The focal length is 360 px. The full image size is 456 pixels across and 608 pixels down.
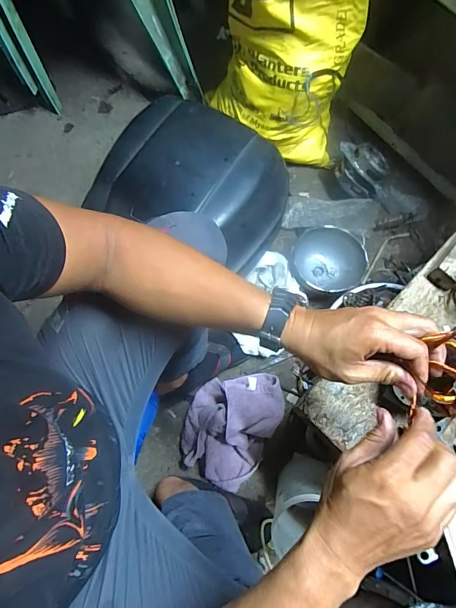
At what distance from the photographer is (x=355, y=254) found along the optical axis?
2.909 feet

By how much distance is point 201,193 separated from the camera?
65.5cm

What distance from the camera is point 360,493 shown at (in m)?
0.295

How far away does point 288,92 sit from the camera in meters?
0.816

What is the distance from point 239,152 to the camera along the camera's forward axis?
0.676 meters

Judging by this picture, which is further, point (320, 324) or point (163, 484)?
point (163, 484)

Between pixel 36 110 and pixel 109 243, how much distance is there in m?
1.035

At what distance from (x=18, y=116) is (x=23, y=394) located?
118.8cm

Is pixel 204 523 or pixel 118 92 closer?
pixel 204 523

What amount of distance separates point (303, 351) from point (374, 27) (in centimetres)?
84.5

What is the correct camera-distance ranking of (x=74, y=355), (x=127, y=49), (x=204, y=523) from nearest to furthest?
(x=74, y=355), (x=204, y=523), (x=127, y=49)

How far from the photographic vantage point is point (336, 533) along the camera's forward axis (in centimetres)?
29.9

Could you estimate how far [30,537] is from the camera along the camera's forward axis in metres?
0.267

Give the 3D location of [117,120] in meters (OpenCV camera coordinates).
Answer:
(-0.338, -0.563, 1.091)

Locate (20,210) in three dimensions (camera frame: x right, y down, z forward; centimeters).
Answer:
(-17.3, -7.8, 29.6)

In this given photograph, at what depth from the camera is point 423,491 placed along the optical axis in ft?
0.934

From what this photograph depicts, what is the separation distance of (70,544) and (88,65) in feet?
4.512

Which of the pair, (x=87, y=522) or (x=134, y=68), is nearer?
(x=87, y=522)

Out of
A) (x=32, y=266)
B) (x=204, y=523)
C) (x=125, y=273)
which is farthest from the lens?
(x=204, y=523)

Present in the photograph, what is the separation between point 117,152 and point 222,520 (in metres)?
0.716

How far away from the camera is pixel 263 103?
85.8 cm

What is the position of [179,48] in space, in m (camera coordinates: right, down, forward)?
(-0.128, -0.680, 0.945)

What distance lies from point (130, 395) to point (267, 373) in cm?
41.9
